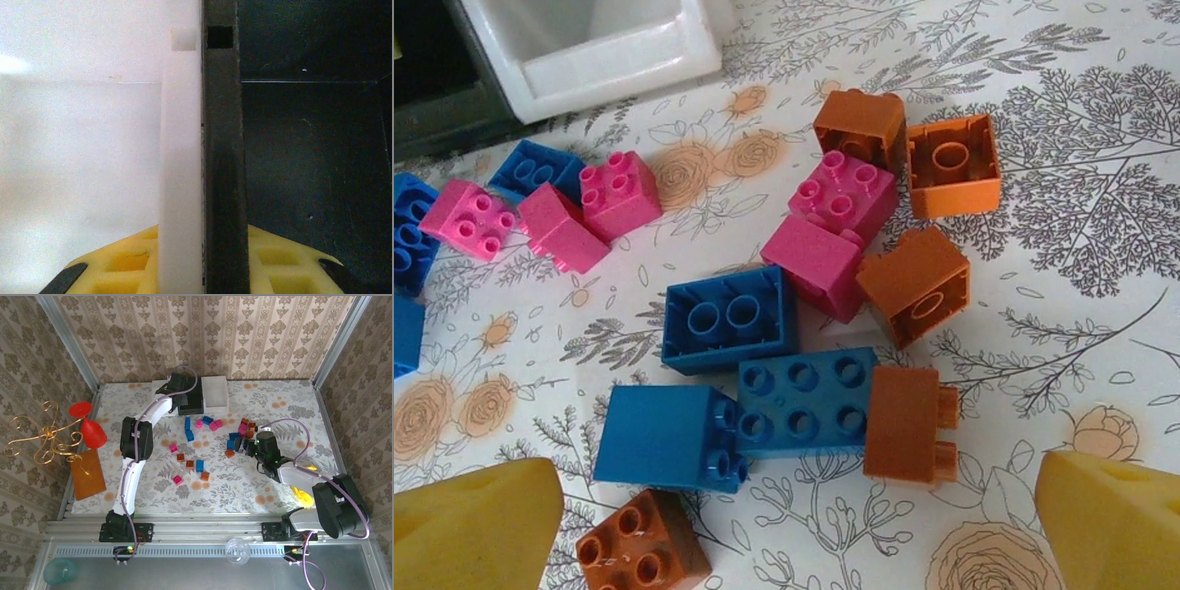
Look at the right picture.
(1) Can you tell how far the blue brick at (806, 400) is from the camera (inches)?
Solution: 6.3 in.
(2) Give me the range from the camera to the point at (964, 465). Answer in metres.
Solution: 0.155 m.
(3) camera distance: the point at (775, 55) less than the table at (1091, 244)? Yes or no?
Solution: No.
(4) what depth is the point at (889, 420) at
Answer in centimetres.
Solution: 13.8 cm.
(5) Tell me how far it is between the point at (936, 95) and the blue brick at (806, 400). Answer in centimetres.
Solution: 15.5 cm.
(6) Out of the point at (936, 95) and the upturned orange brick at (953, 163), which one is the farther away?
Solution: The point at (936, 95).
